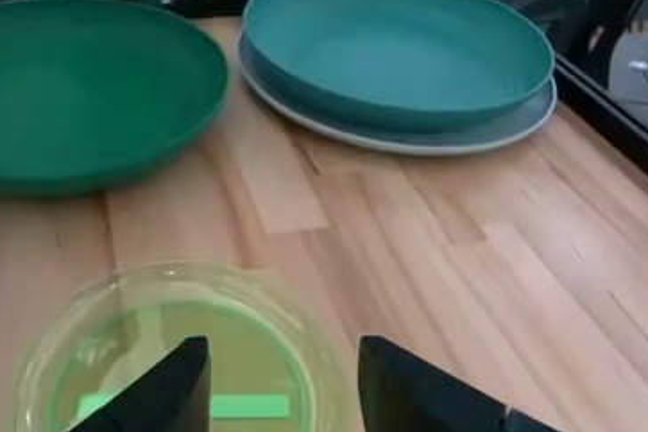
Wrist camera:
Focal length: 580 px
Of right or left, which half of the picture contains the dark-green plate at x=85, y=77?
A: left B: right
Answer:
A
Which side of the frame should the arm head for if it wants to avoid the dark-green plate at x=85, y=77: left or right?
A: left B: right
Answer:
B
